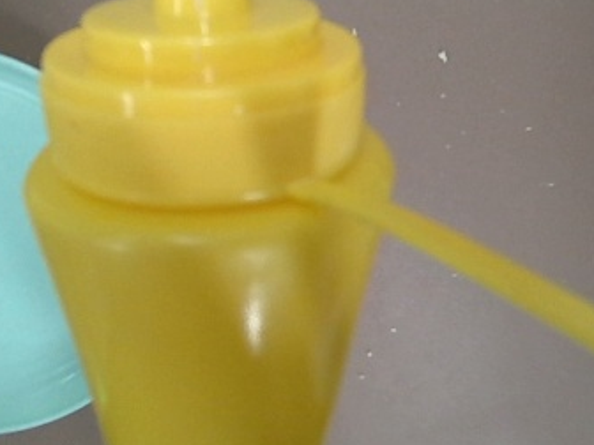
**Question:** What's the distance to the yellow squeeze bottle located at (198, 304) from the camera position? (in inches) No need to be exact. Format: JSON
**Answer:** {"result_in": 3}

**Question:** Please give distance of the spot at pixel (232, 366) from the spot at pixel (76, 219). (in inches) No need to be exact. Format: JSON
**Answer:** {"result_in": 1}

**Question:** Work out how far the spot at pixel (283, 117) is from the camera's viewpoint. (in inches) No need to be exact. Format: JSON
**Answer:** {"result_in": 10}

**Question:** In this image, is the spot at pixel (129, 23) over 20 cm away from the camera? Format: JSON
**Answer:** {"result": false}

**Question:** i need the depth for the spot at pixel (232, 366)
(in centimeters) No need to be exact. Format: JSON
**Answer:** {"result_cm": 8}

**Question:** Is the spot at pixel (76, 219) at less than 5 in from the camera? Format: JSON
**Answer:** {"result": true}

